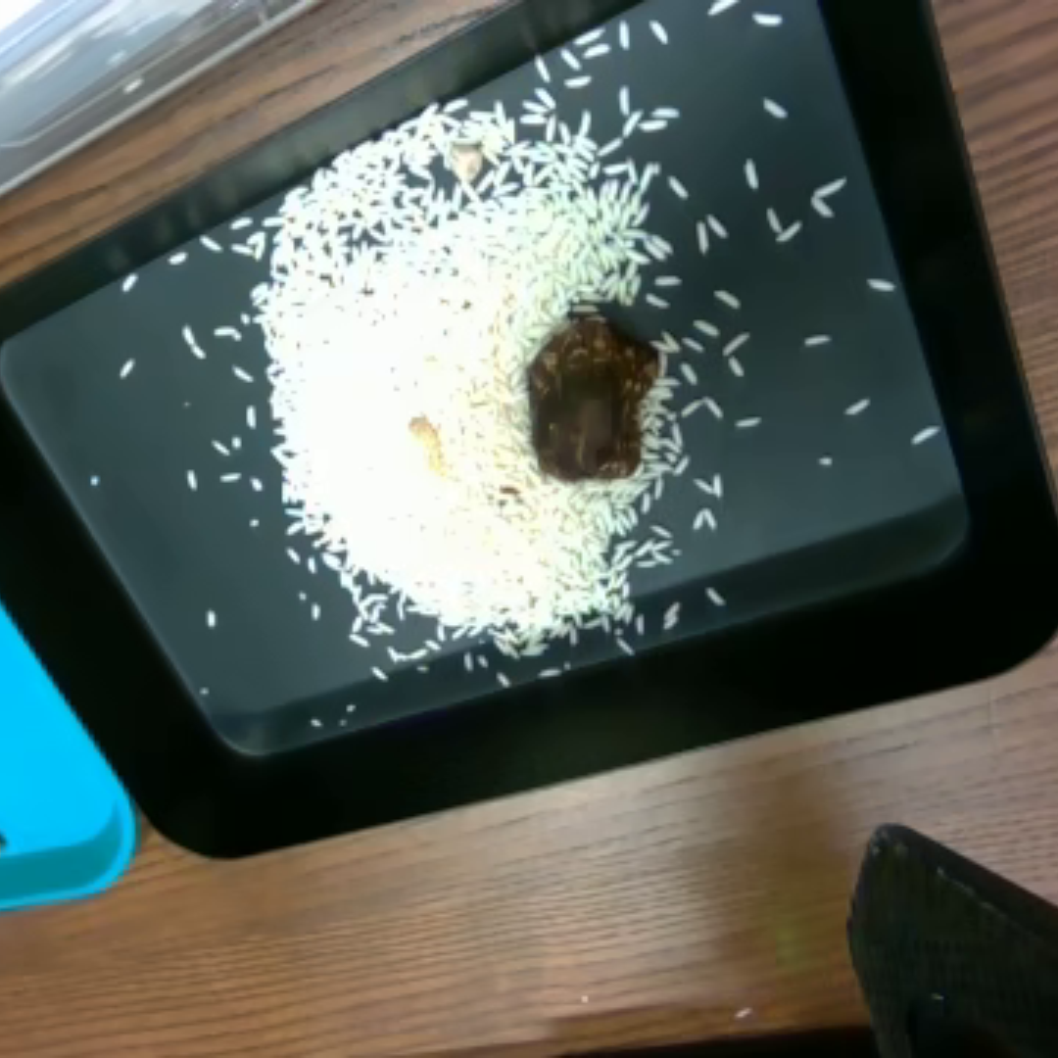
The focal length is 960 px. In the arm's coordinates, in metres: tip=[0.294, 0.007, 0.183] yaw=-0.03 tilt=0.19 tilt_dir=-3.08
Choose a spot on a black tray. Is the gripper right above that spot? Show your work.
Black tray: pixel (886, 568)
Going straight down, the gripper lands at: (523, 367)
Gap right in the image ≈ 0.105 m
Gap up in the image ≈ -0.052 m
Image right, in the arm's axes = (cos(yaw), sin(yaw)) = (cos(-0.03), sin(-0.03)) = (1.000, -0.030)
Image up, in the arm's axes = (-sin(yaw), cos(yaw)) = (0.030, 1.000)
Move = gap right * image right + gap up * image up = 0.105 * (1.000, -0.030) + (-0.052) * (0.030, 1.000) = (0.103, -0.055) m
Goal = tip + move = (0.294, 0.007) + (0.103, -0.055) = (0.397, -0.048) m
Distance to move = sqrt(0.103^2 + (-0.055)^2) = 0.117 m
Lined up (within 0.02 m)? 0.117 >= 0.02, so no
